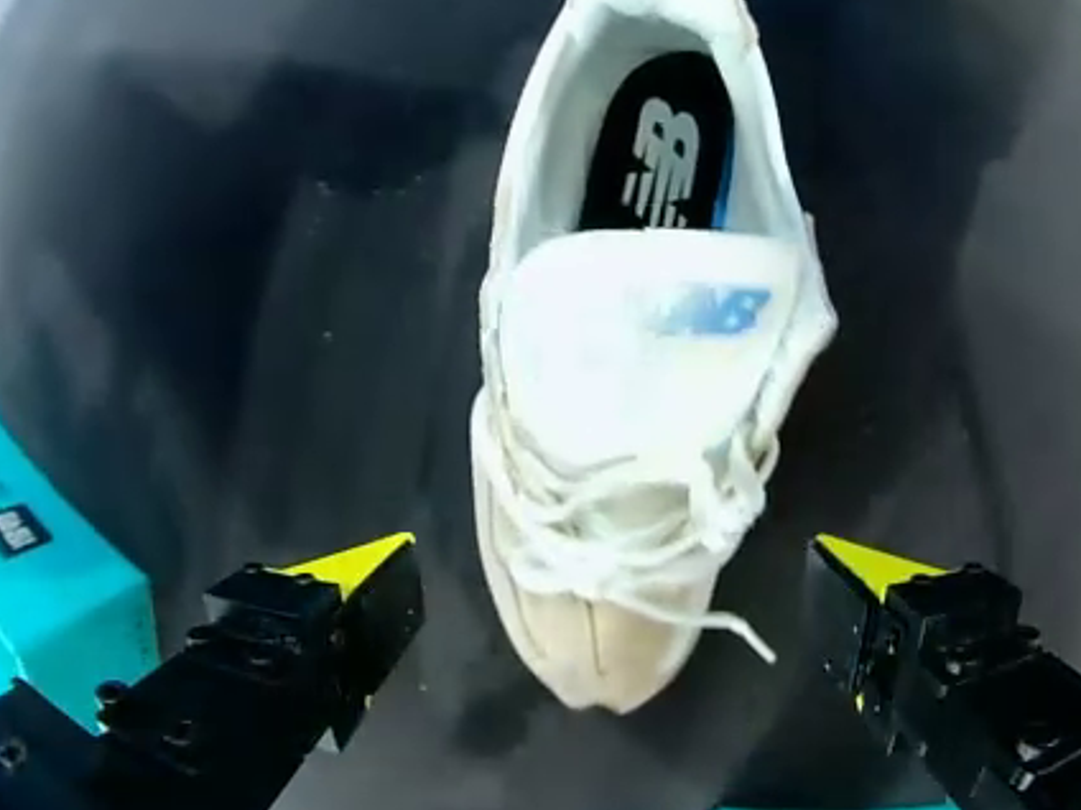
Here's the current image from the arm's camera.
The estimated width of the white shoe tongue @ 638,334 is 69 millimetres.
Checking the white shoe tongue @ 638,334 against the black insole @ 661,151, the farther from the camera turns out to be the black insole.
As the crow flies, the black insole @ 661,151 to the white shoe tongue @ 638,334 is 95 millimetres.
